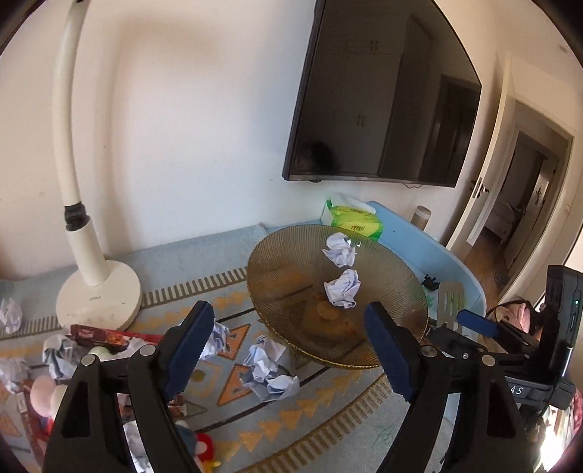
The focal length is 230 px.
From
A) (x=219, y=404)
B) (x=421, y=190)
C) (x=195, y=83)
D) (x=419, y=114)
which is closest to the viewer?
(x=219, y=404)

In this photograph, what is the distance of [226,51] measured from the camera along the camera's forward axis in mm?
257

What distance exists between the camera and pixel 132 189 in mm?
299

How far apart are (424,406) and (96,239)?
1.245 feet

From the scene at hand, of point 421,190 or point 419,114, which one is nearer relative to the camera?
point 419,114

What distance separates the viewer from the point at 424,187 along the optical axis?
0.88 meters

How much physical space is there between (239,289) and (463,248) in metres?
2.69

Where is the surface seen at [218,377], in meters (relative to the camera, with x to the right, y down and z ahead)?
(-0.085, 0.165, 0.222)

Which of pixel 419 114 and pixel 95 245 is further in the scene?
pixel 419 114

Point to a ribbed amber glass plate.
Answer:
(263, 265)

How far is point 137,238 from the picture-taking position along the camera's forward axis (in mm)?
345

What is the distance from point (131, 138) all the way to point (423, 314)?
0.50m

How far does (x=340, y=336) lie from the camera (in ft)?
1.01

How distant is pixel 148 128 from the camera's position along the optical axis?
0.870 feet

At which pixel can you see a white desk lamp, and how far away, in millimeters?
[99,296], 240 millimeters

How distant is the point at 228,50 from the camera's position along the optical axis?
10.15 inches

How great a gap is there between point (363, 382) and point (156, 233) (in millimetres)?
411

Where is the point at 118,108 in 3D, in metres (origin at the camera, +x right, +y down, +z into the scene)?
(-0.243, -0.184, 0.218)

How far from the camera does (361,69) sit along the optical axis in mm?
290
